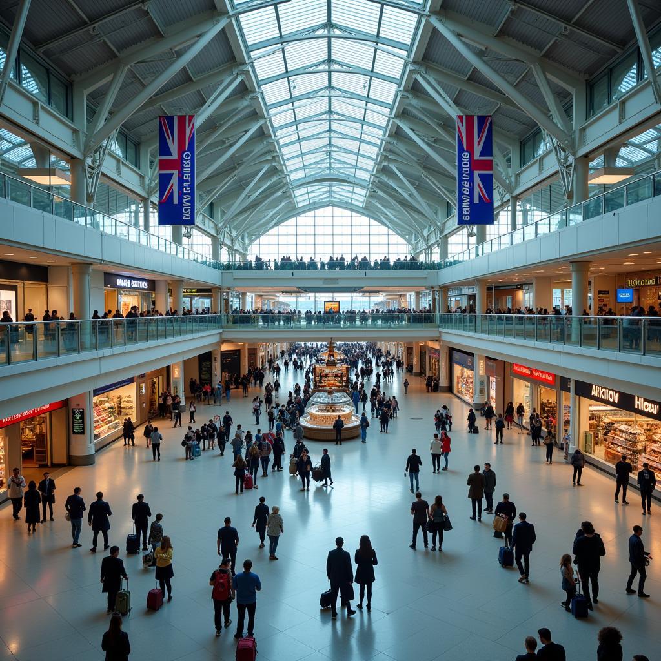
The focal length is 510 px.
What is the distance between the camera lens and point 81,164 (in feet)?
57.0

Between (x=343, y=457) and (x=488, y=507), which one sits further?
(x=343, y=457)

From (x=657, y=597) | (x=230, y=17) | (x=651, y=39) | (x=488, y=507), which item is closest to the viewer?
(x=657, y=597)

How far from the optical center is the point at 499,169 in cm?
2614

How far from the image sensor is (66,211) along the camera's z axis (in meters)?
14.0

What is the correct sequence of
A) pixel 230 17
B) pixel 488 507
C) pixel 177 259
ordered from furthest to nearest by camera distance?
pixel 177 259
pixel 230 17
pixel 488 507

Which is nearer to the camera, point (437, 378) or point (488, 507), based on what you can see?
point (488, 507)

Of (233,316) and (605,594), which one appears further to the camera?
(233,316)

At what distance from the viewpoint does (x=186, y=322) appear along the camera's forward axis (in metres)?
24.2

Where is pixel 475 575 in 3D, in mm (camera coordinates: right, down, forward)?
(2528, 4273, 8914)

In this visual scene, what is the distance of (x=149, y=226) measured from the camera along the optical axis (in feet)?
84.0

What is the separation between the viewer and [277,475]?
1564 cm

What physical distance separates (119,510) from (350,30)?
21.8 meters

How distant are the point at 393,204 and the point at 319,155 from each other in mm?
8136

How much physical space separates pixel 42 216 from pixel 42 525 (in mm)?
7335

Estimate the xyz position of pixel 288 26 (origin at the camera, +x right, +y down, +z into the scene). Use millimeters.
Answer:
(-1814, -13232, 22266)

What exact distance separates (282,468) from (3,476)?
779cm

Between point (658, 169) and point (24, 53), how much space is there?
19981 millimetres

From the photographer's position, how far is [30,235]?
1208 centimetres

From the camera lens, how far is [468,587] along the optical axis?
8.50 metres

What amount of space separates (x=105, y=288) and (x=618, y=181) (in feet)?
64.3

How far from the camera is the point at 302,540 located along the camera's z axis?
10555 millimetres

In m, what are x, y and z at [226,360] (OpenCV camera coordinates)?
(-7.78, 2.25, 38.38)
